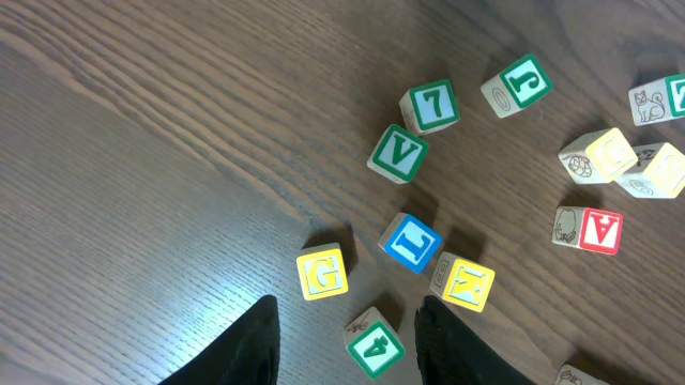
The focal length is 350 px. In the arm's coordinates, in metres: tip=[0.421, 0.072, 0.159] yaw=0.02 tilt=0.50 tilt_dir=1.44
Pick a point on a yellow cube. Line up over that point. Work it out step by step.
Yellow cube: at (319, 260)
Where the gripper would land: (326, 251)
Error right in the picture ≈ -0.005 m
Error up in the picture ≈ -0.007 m
Picture right, in the arm's axes = (cos(yaw), sin(yaw)) = (cos(0.02), sin(0.02)) = (1.000, 0.020)
Picture up, in the arm's axes = (-sin(yaw), cos(yaw)) = (-0.020, 1.000)
Move = error right × picture right + error up × picture up = -0.005 × (1.000, 0.020) + (-0.007) × (-0.020, 1.000) = (-0.005, -0.007) m
New position = tip + move = (0.421, 0.072) + (-0.005, -0.007) = (0.416, 0.065) m
Distance to move = √((-0.005)² + (-0.007)²) = 0.009 m
Already lined up (within 0.02 m)? 0.009 < 0.02, so yes
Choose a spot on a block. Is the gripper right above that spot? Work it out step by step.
Block: at (519, 86)
Where the gripper would land: (326, 251)
Error right in the picture ≈ 0.131 m
Error up in the picture ≈ 0.113 m
Picture right, in the arm's axes = (cos(yaw), sin(yaw)) = (cos(0.02), sin(0.02)) = (1.000, 0.020)
Picture up, in the arm's axes = (-sin(yaw), cos(yaw)) = (-0.020, 1.000)
Move = error right × picture right + error up × picture up = 0.131 × (1.000, 0.020) + 0.113 × (-0.020, 1.000) = (0.129, 0.116) m
New position = tip + move = (0.421, 0.072) + (0.129, 0.116) = (0.550, 0.188) m
Distance to move = √(0.129² + 0.116²) = 0.173 m
Lined up (within 0.02 m)? 0.173 ≥ 0.02, so no
